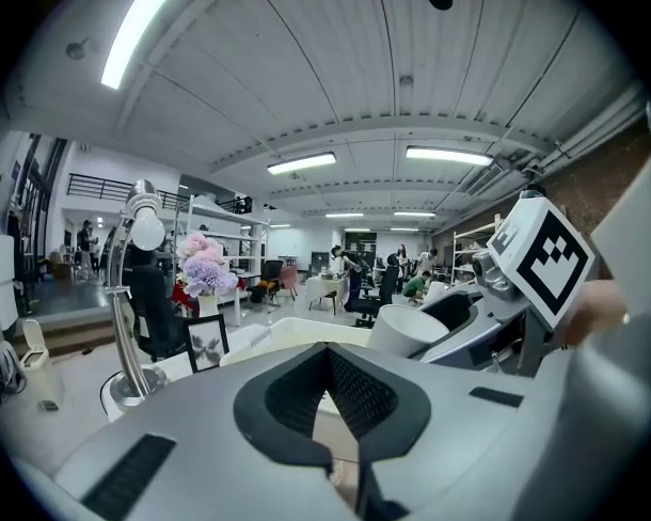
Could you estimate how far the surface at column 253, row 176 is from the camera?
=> 3.13 m
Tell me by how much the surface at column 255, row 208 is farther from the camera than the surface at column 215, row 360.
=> 3.57 m
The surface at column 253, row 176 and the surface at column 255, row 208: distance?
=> 0.95 m
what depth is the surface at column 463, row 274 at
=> 3.18 m
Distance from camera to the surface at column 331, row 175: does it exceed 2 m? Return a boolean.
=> True
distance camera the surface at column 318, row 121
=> 1.74 m
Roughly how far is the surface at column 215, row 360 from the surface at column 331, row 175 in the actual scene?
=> 3.53 m
